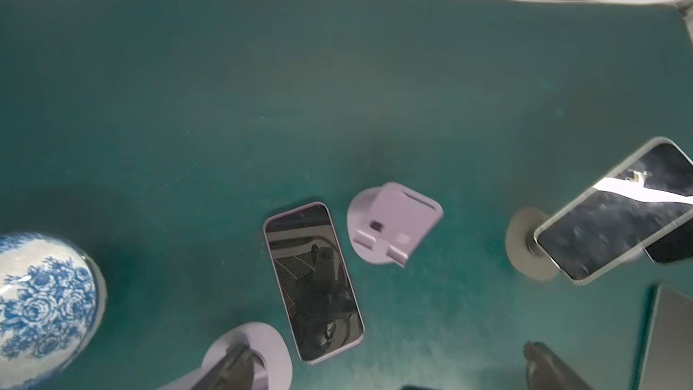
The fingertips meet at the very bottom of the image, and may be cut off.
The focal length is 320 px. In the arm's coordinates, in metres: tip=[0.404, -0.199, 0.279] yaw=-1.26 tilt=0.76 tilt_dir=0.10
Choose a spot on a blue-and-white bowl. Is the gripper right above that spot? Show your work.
Blue-and-white bowl: pixel (21, 290)
Going straight down, the gripper lands at: (340, 304)
Error right in the image ≈ -0.285 m
Error up in the image ≈ 0.015 m
Image right, in the arm's axes = (cos(yaw), sin(yaw)) = (cos(-1.26), sin(-1.26)) = (0.306, -0.952)
Image up, in the arm's axes = (-sin(yaw), cos(yaw)) = (0.952, 0.306)
Move = error right × image right + error up × image up = -0.285 × (0.306, -0.952) + 0.015 × (0.952, 0.306) = (-0.073, 0.276) m
New position = tip + move = (0.404, -0.199) + (-0.073, 0.276) = (0.331, 0.077) m
Distance to move = √((-0.073)² + 0.276²) = 0.285 m
Lined up (within 0.02 m)? 0.285 ≥ 0.02, so no
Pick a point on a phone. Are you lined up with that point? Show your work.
Phone: pixel (303, 243)
Going straight down, the gripper lands at: (340, 304)
Error right in the image ≈ -0.043 m
Error up in the image ≈ 0.061 m
Image right, in the arm's axes = (cos(yaw), sin(yaw)) = (cos(-1.26), sin(-1.26)) = (0.306, -0.952)
Image up, in the arm's axes = (-sin(yaw), cos(yaw)) = (0.952, 0.306)
Move = error right × image right + error up × image up = -0.043 × (0.306, -0.952) + 0.061 × (0.952, 0.306) = (0.045, 0.060) m
New position = tip + move = (0.404, -0.199) + (0.045, 0.060) = (0.449, -0.139) m
Distance to move = √(0.045² + 0.060²) = 0.075 m
Lined up (within 0.02 m)? 0.075 ≥ 0.02, so no
